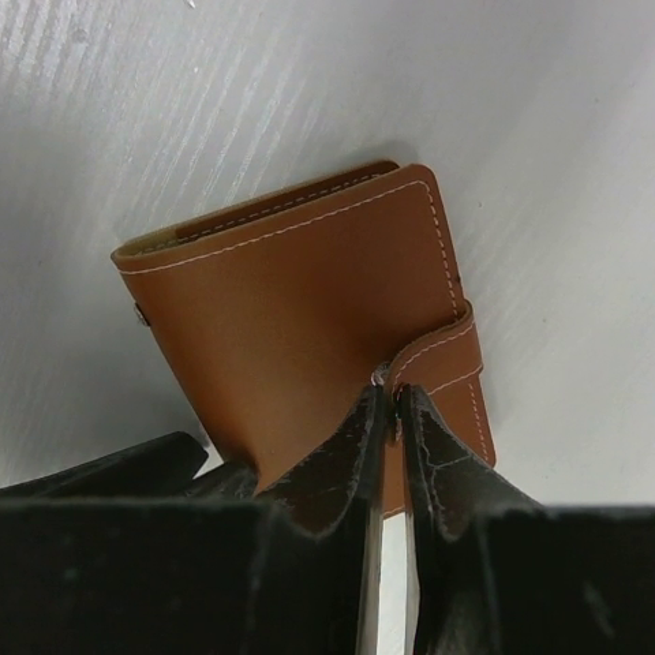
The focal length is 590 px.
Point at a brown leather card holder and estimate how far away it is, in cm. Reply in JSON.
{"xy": [294, 289], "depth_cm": 14.4}
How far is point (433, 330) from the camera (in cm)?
15.9
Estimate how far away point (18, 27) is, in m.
0.119
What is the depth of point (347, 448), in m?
0.100
